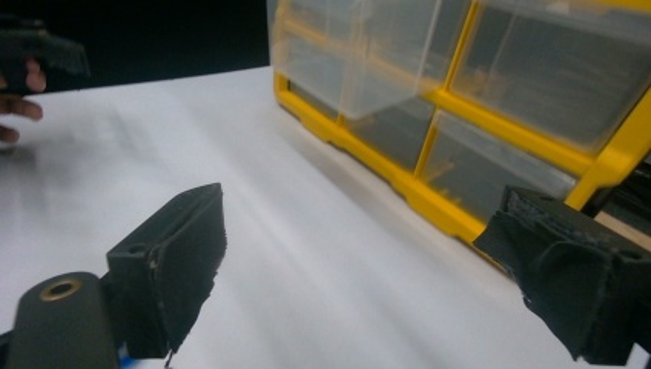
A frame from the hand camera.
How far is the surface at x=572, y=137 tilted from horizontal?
89 deg
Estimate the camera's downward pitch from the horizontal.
38 deg
